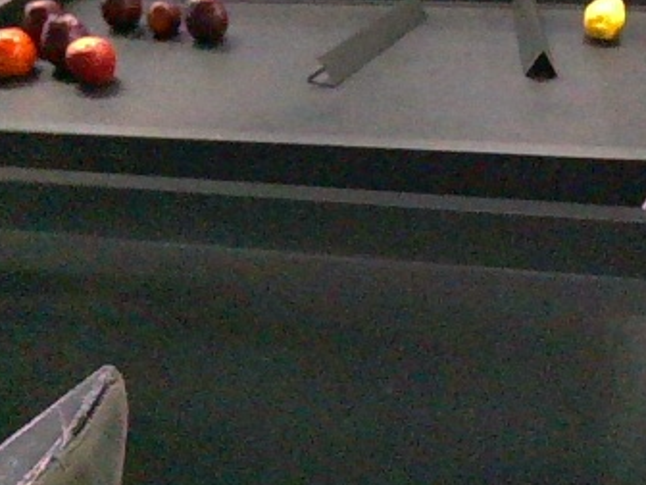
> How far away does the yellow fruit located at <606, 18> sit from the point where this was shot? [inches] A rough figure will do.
50 in
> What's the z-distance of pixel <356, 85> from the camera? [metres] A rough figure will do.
1.17 m
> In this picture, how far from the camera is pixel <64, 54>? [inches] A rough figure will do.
50 in
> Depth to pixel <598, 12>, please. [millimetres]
1265 mm
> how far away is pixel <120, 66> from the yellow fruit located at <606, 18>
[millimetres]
820 mm
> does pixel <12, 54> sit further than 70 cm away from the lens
yes
